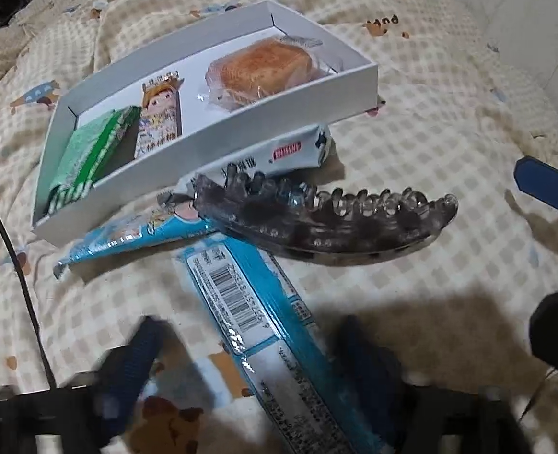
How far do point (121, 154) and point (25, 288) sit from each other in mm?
128

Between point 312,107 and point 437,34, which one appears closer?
point 312,107

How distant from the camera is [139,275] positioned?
0.426ft

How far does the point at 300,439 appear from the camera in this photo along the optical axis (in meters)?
0.082

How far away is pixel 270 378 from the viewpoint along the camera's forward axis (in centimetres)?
9.5

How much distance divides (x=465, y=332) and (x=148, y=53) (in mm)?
363

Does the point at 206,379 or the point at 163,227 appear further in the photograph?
the point at 163,227

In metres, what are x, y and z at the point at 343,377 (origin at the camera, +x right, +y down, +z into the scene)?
(0.026, 0.056, 0.100)

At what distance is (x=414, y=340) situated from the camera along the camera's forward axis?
11.2 cm

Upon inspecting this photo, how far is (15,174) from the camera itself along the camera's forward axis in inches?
7.97

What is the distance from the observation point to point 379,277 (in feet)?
0.419

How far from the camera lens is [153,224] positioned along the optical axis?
0.130 meters

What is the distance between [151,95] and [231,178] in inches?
7.11

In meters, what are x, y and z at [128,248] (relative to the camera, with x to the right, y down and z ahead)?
(-0.072, 0.010, 0.127)

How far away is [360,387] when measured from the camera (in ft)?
0.265

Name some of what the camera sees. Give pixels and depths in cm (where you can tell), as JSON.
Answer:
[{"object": "black cable", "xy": [1, 224]}, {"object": "green packet", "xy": [87, 152], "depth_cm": 18.4}, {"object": "long blue barcode packet", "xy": [270, 339], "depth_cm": 10.4}, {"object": "blue cone packet", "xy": [131, 238], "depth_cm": 12.6}, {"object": "cartoon packet", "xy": [159, 119], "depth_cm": 22.0}, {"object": "white box", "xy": [356, 82], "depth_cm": 17.4}]

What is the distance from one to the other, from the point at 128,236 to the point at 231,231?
2.00 inches

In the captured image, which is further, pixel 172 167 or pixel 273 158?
pixel 172 167
